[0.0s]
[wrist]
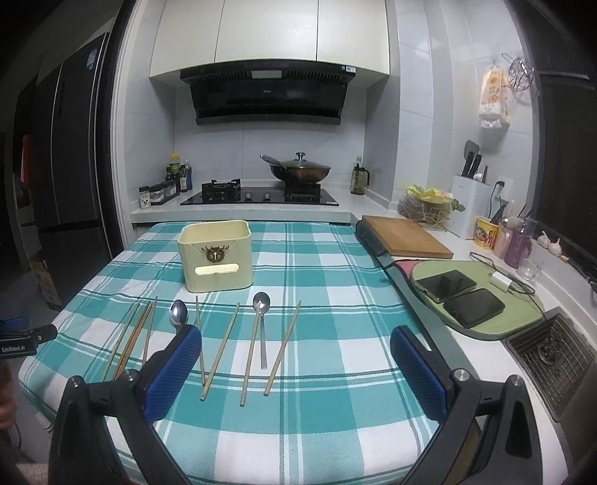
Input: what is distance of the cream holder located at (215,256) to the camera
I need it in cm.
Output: 45.9 cm
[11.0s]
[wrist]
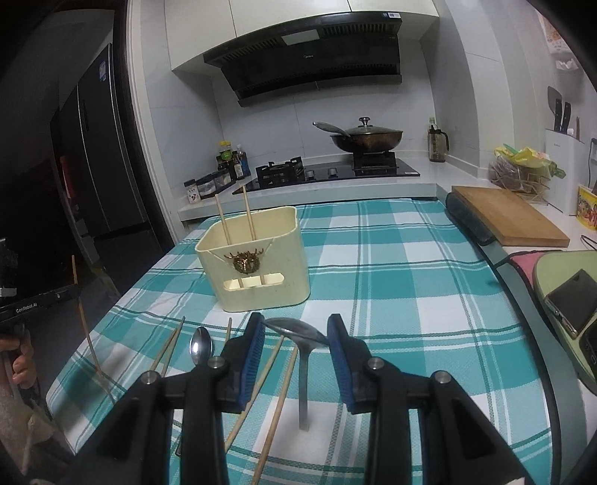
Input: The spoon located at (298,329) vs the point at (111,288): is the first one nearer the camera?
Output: Yes
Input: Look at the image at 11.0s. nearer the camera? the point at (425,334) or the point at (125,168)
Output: The point at (425,334)
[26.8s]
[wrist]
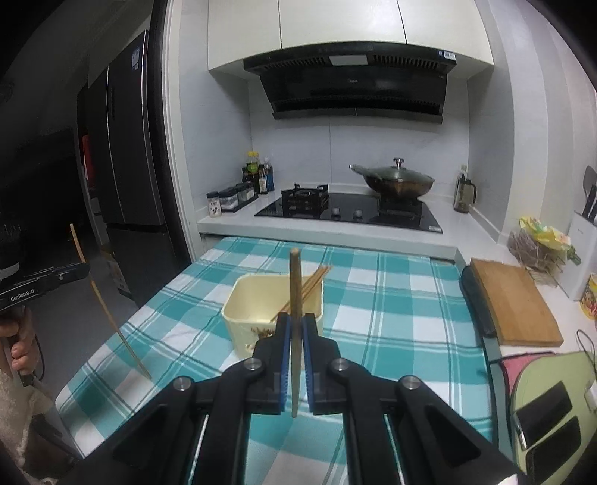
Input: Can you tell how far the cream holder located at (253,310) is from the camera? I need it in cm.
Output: 47.3 cm
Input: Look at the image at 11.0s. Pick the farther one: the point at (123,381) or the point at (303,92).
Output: The point at (303,92)
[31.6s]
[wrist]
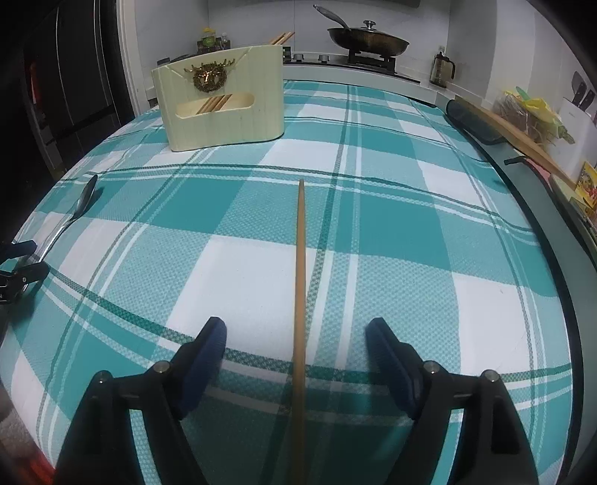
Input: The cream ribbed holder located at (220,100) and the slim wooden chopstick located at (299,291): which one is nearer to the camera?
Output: The slim wooden chopstick
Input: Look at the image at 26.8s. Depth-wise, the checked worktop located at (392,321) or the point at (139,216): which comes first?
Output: The checked worktop located at (392,321)
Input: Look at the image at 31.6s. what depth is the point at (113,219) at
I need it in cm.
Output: 17.7 cm
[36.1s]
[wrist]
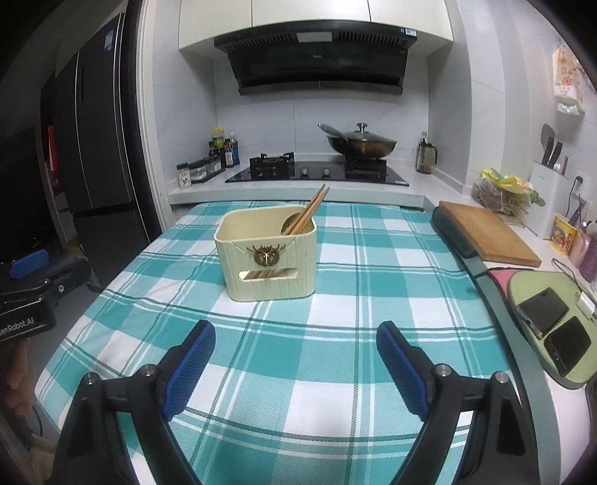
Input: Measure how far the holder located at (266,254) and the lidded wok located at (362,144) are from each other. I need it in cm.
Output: 72.4 cm
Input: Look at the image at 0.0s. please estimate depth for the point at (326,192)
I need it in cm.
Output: 127.4 cm
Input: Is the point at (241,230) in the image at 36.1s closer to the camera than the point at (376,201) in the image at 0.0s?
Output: Yes
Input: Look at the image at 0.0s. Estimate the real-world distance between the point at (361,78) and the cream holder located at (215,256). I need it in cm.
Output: 126.0 cm
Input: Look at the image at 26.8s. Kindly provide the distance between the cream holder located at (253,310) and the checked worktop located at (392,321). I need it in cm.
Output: 30.3 cm
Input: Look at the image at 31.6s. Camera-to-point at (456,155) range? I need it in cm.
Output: 26.1 cm
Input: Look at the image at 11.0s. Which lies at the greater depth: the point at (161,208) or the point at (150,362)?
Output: The point at (161,208)
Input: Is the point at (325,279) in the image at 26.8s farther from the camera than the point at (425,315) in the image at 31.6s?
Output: Yes
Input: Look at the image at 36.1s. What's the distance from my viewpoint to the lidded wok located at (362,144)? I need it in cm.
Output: 81.3 cm
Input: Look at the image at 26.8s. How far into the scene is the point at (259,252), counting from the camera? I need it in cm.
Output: 77.1 cm
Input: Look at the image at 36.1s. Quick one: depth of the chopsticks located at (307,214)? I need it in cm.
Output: 39.2 cm
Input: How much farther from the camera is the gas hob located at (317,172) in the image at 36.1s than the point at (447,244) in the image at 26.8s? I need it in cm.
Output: 29.9 cm
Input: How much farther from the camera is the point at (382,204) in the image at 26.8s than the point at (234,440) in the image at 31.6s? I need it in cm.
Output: 81.3 cm
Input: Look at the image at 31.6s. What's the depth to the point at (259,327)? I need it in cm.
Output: 11.9 cm
